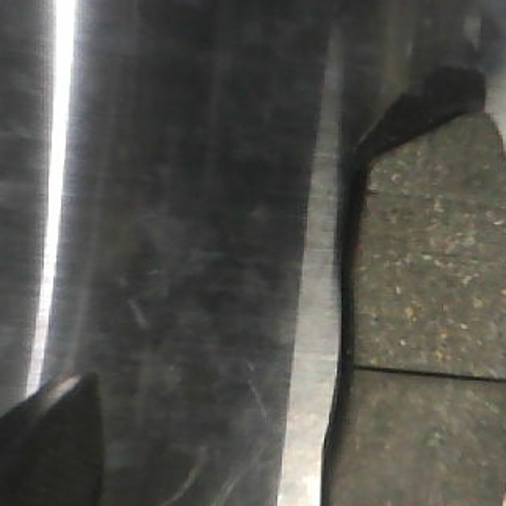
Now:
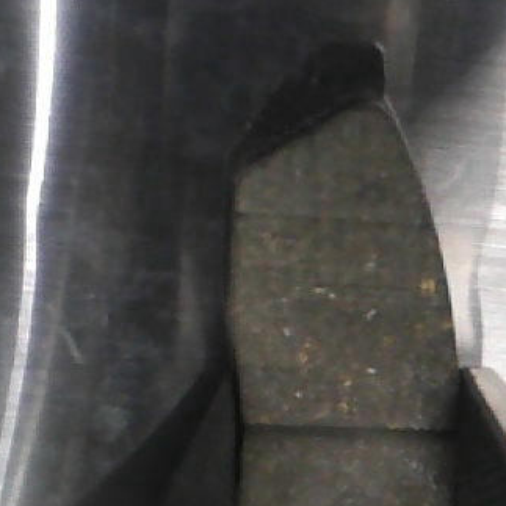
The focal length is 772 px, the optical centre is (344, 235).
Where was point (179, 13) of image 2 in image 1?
[231, 45]
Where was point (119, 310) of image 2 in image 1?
[177, 284]
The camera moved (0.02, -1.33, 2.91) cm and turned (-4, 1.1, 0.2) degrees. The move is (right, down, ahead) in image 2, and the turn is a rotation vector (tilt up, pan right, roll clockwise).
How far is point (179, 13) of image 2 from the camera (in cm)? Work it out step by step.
In image 1: (231, 45)
Lens distortion: small
Without the rotation = (231, 45) rotated by (4, -1.1, -0.2) degrees = (213, -14)
Shift in x = 213 - 179 = 34 px
Pixels from centre = 213 - 344 = -131 px
Depth = (focal length · move right - pixels from centre · move ahead) / shift = (772 · 0.02 - (-131) · 2.91) / 34 = (15.44 - (-381.21)) / 34 = 396.65 / 34 = 11.7 cm
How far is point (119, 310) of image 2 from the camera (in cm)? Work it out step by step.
In image 1: (177, 284)
Lens distortion: small
Without the rotation = (177, 284) rotated by (4, -1.1, -0.2) degrees = (162, 231)
Shift in y = 231 - 310 = -79 px
Pixels from centre = 231 - 235 = -4 px
Depth = (focal length · move down - pixels from centre · move ahead) / shift = (772 · (-1.33) - (-4) · 2.91) / (-79) = (-1026.76 - (-11.64)) / (-79) = -1015.12 / (-79) = 12.8 cm
